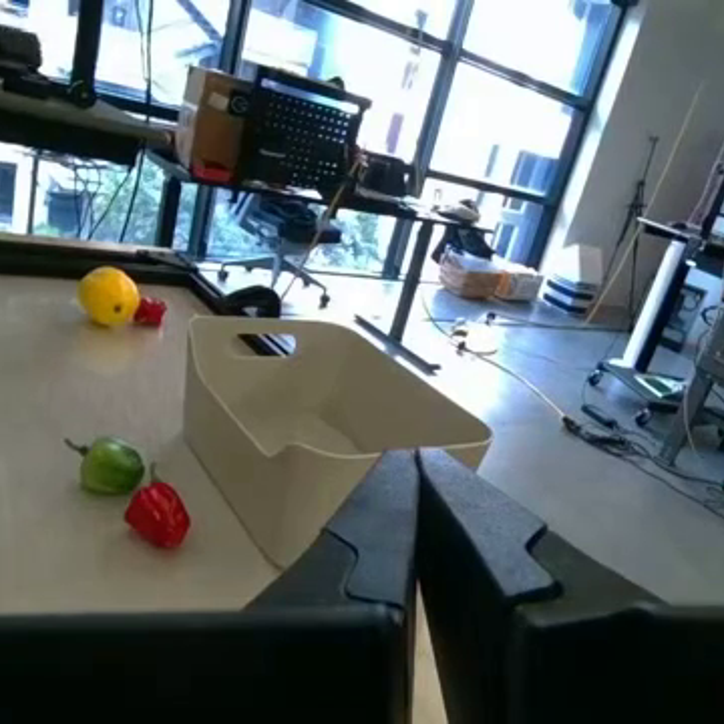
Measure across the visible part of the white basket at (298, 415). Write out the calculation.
True span ≈ 15.4 cm
Opposite edges: (202, 462), (395, 362)
Span in the image = sqrt((395 - 202)^2 + (462 - 362)^2) = 217 px
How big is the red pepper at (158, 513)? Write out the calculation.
True span ≈ 3.5 cm
Opposite edges: (135, 493), (183, 535)
Span in the image = sqrt((183 - 135)^2 + (535 - 493)^2) = 64 px
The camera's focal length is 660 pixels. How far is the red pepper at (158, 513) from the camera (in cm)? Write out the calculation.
Distance from the camera = focal length * true span / span in the image = 660 * 3.5 / 64 = 36.1 cm
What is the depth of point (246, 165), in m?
2.355
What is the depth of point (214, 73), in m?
2.213
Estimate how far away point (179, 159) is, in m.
2.379
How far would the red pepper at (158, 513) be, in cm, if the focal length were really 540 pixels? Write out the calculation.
Distance from the camera = focal length * true span / span in the image = 540 * 3.5 / 64 = 29.5 cm
